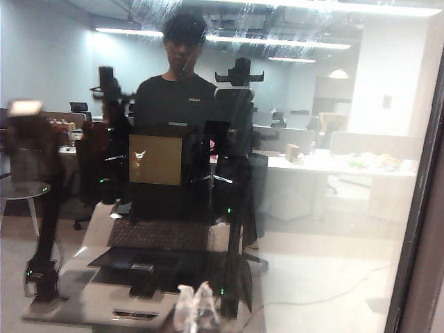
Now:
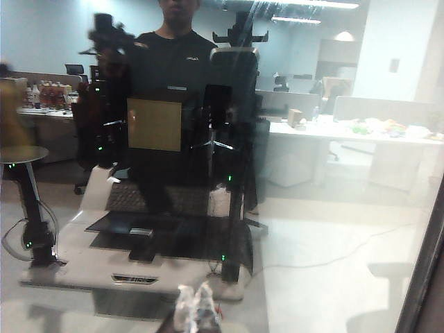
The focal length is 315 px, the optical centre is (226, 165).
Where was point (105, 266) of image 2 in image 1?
[106, 301]
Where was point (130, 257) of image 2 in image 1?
[131, 292]
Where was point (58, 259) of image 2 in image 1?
[60, 295]
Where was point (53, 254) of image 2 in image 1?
[55, 289]
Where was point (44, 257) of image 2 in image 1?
[46, 292]
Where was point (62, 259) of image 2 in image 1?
[64, 295]
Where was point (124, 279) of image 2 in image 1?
[125, 314]
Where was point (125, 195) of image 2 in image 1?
[127, 230]
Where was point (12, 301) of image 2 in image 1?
out of view
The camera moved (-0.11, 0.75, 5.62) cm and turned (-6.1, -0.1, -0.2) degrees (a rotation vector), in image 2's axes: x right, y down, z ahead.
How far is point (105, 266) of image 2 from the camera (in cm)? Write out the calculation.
Same point in image 1: (106, 301)
Lens distortion: small
With the camera's turn undone = (106, 301) rotated by (6.1, 0.1, 0.2) degrees = (111, 262)
Shift in x = 111 - 105 = 6 px, too small to triangulate
Depth ≈ 105.0 cm
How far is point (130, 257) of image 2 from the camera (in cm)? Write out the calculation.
Same point in image 1: (131, 292)
Lens distortion: small
With the camera's turn undone = (131, 292) rotated by (6.1, 0.1, 0.2) degrees = (135, 254)
Shift in x = 135 - 130 = 5 px, too small to triangulate
Depth ≈ 110.1 cm
